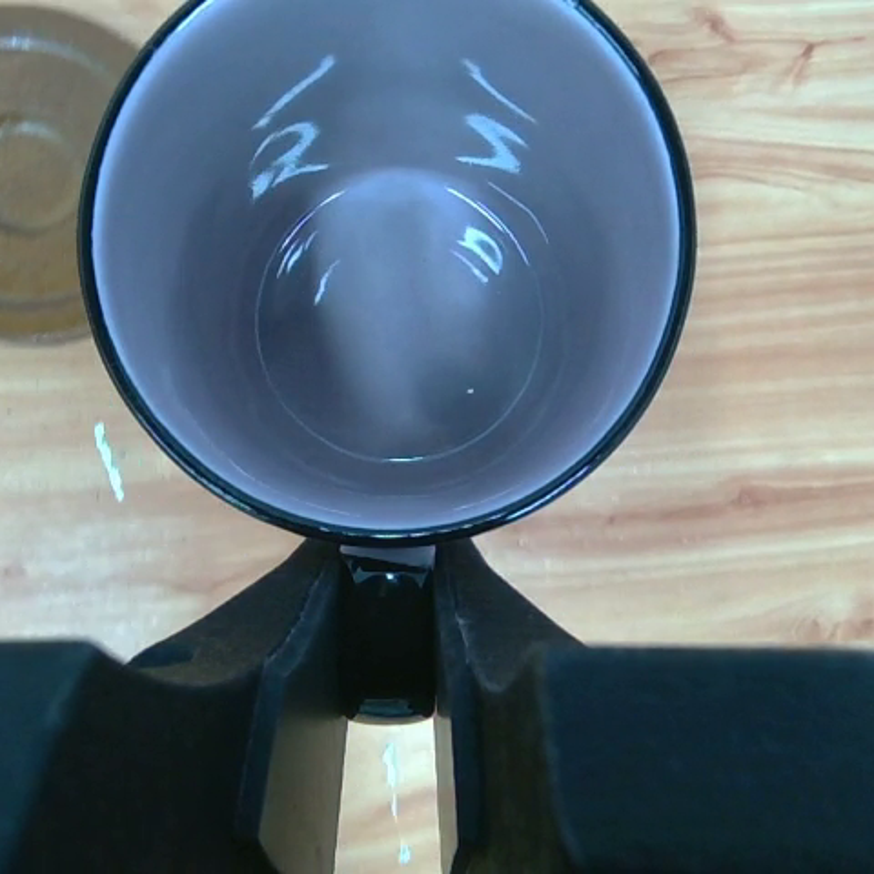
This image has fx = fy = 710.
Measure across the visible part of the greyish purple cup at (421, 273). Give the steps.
Real size ≈ 8.6 cm
Edges: (82, 273), (691, 273)
Size in pixels = 691 − 82 = 609 px
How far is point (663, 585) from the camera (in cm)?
26.2
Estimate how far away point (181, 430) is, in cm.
10.3
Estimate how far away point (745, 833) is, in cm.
2.9
